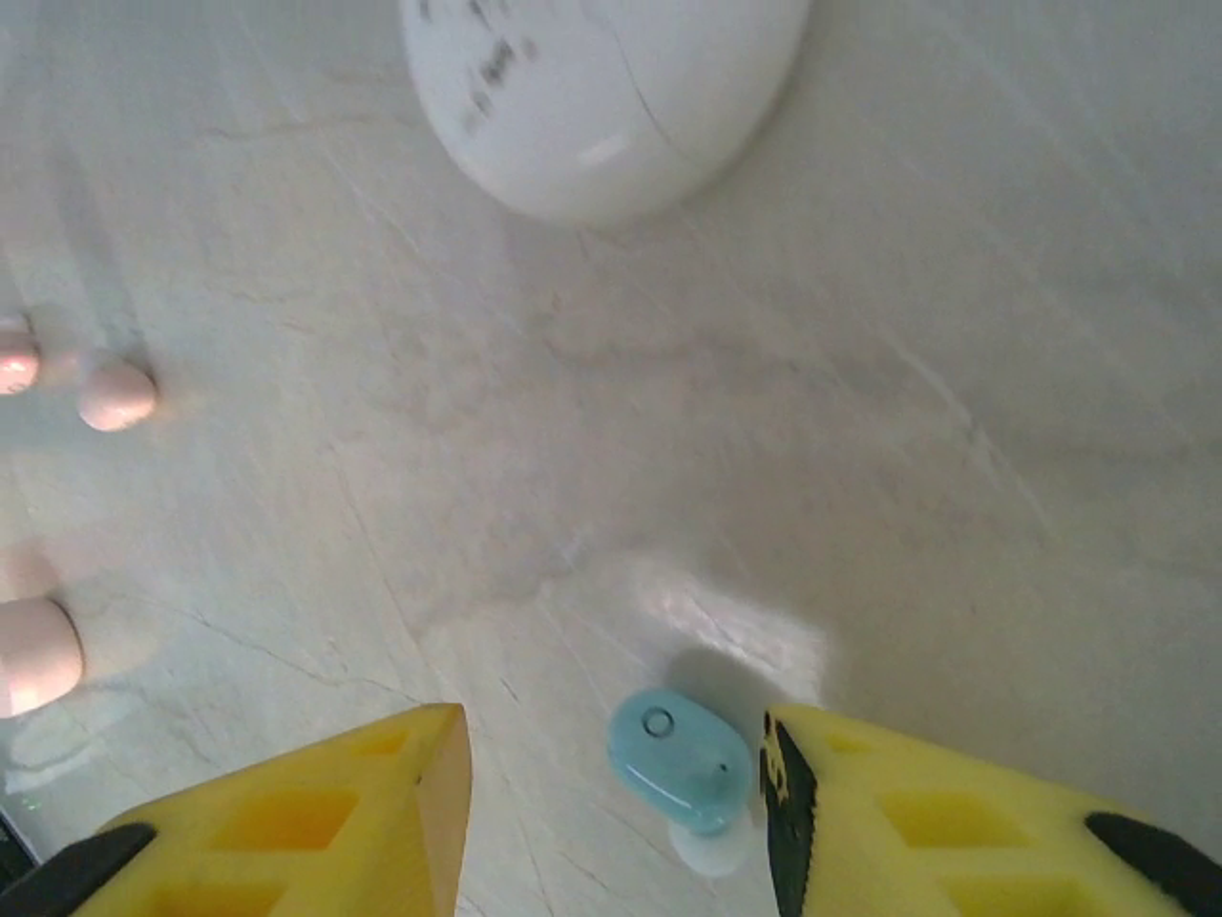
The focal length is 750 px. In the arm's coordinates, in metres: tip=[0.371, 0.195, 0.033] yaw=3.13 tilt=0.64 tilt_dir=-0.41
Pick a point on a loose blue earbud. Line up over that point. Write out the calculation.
Loose blue earbud: at (678, 759)
Where the gripper would land: (696, 671)
Error right in the image ≈ 0.003 m
Error up in the image ≈ -0.007 m
Image right, in the arm's axes = (cos(yaw), sin(yaw)) = (cos(3.13), sin(3.13)) = (-1.000, 0.012)
Image up, in the arm's axes = (-sin(yaw), cos(yaw)) = (-0.012, -1.000)
Move = error right × image right + error up × image up = 0.003 × (-1.000, 0.012) + (-0.007) × (-0.012, -1.000) = (-0.003, 0.007) m
Target = tip + move = (0.371, 0.195) + (-0.003, 0.007) = (0.368, 0.202) m
Distance to move = √((-0.003)² + 0.007²) = 0.008 m
Lined up before moving (within 0.02 m)? 0.008 < 0.02, so yes
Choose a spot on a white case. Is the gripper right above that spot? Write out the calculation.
White case: at (602, 86)
Where the gripper would land: (696, 671)
Error right in the image ≈ 0.001 m
Error up in the image ≈ 0.074 m
Image right, in the arm's axes = (cos(yaw), sin(yaw)) = (cos(3.13), sin(3.13)) = (-1.000, 0.012)
Image up, in the arm's axes = (-sin(yaw), cos(yaw)) = (-0.012, -1.000)
Move = error right × image right + error up × image up = 0.001 × (-1.000, 0.012) + 0.074 × (-0.012, -1.000) = (-0.002, -0.074) m
Target = tip + move = (0.371, 0.195) + (-0.002, -0.074) = (0.369, 0.121) m
Distance to move = √((-0.002)² + (-0.074)²) = 0.074 m
Lined up (within 0.02 m)? 0.074 ≥ 0.02, so no
